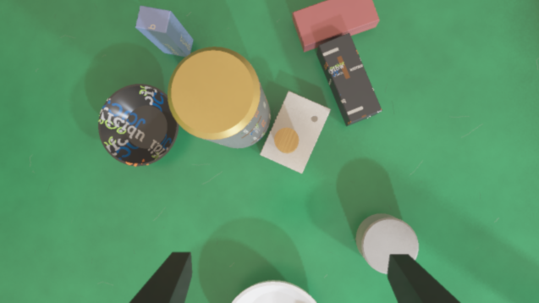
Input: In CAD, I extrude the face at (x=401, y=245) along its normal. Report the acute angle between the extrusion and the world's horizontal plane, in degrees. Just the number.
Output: 90
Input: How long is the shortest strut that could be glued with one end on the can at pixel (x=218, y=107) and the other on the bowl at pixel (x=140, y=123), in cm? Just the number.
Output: 2
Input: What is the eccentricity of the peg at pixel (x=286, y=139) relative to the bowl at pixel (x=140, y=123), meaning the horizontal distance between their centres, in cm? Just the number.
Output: 15
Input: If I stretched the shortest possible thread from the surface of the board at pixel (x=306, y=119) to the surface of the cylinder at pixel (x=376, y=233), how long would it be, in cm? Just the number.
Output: 8
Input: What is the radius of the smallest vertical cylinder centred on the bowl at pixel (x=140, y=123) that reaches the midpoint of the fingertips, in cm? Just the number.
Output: 17
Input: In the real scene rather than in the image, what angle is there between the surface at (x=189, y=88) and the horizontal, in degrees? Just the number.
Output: 0
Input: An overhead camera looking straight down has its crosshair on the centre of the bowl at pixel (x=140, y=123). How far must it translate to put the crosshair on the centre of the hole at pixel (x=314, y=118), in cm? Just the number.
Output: 17
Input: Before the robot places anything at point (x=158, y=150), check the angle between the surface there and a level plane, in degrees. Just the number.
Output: 49
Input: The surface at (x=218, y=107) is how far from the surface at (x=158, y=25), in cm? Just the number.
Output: 11
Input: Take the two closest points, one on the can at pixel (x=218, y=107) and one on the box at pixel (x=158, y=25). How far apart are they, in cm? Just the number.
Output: 5
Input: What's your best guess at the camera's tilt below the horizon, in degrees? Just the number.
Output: 85
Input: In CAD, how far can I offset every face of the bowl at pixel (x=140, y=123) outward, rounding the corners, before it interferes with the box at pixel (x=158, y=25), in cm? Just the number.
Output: 4
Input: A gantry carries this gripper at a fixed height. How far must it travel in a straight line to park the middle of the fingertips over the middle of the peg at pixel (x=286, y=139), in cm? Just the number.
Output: 6
